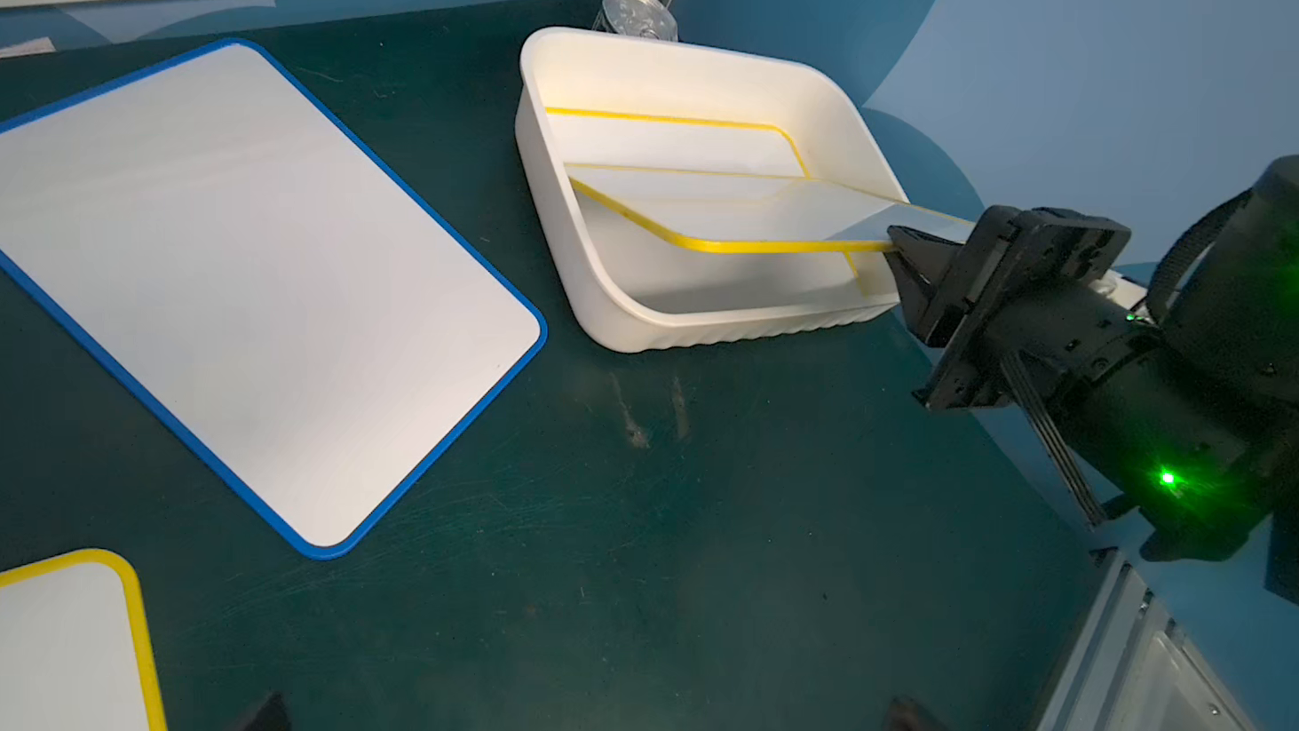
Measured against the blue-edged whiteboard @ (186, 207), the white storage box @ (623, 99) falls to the right in the image.
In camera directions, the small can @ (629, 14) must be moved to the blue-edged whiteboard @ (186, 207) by 10.8 inches to the left, 7.4 inches down and 5.9 inches back.
